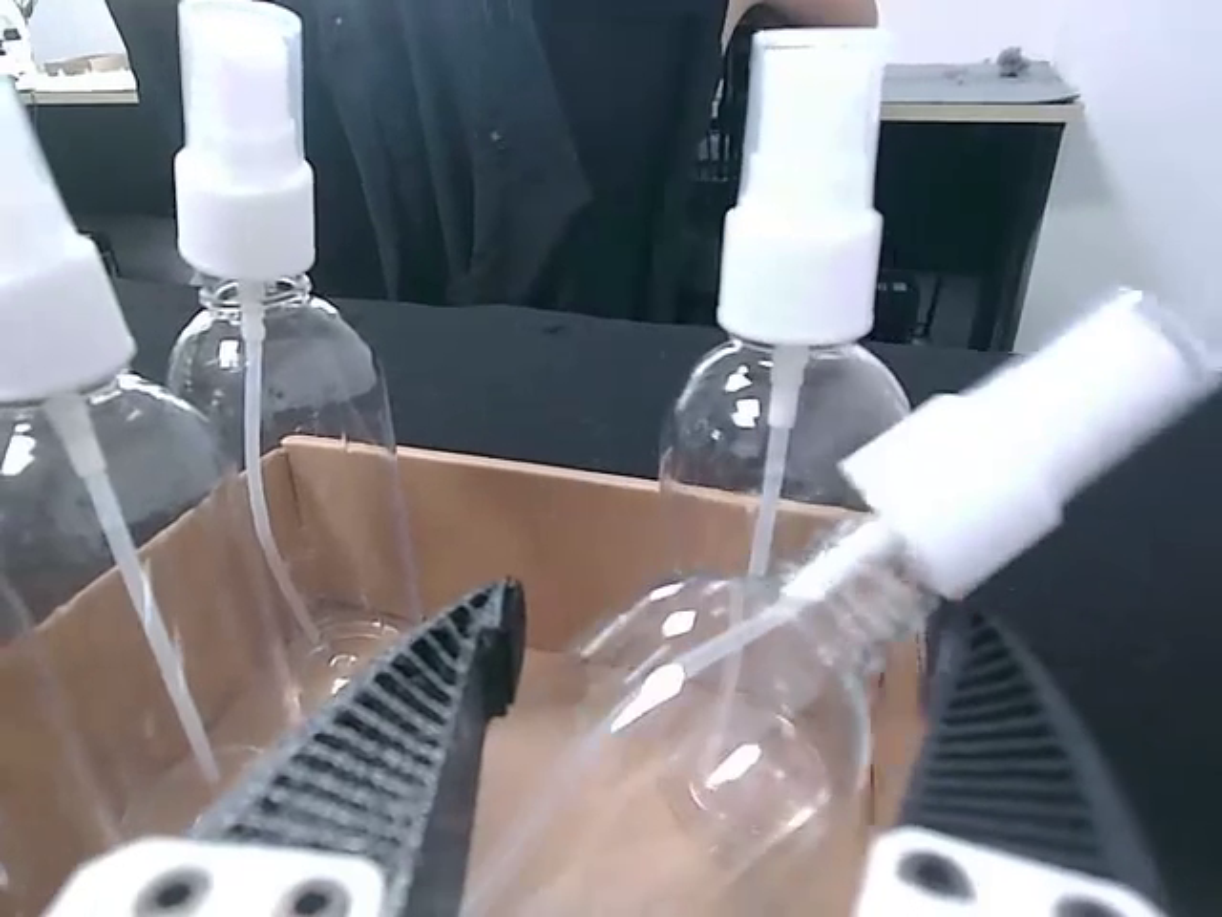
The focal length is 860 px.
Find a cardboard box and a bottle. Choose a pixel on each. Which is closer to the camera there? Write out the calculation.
Cardboard box: pixel (579, 535), depth: about 21.2 cm
Bottle: pixel (270, 362), depth: about 15.4 cm
Depths: 15.4 < 21.2
Closer to the camera: bottle
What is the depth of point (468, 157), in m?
0.625
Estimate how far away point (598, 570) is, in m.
0.214
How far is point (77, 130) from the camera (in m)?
2.225
